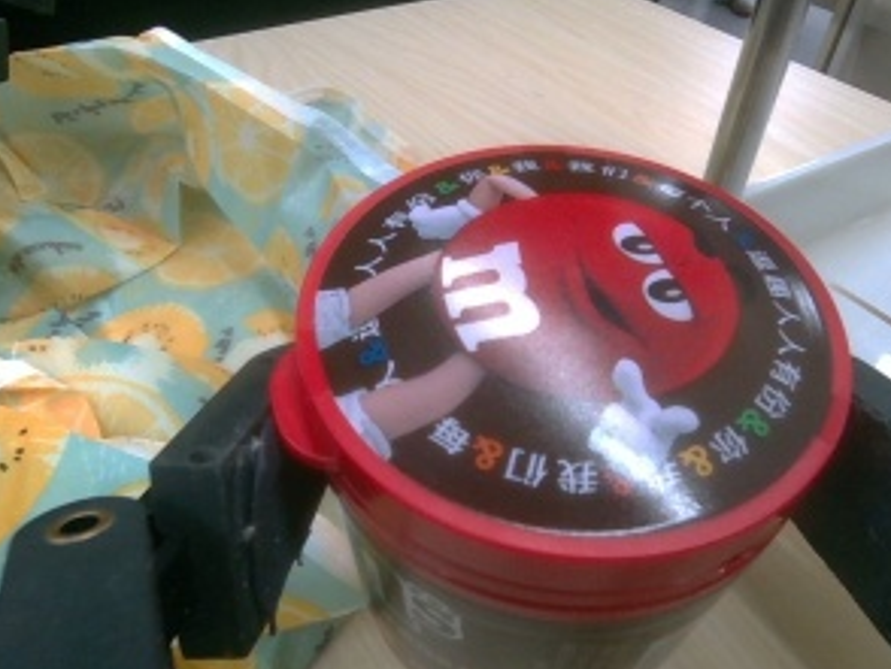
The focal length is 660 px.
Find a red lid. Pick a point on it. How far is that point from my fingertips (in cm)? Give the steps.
Where the fingertips would meet: at (539, 371), depth ≈ 11.2 cm
Red lid: at (565, 370), depth ≈ 7.3 cm
Forward = object depth - fingertip depth = 7.3 - 11.2 = -3.9 cm
Right of the fingertips ≈ 0.0 cm
Down from the fingertips ≈ -0.2 cm
Total distance = √(forward² + right² + down²) = √((-3.9)² + 0.0² + (-0.2)²) = 3.9 cm
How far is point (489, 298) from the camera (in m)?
0.079
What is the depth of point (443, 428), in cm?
6.8
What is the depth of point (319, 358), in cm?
7.3
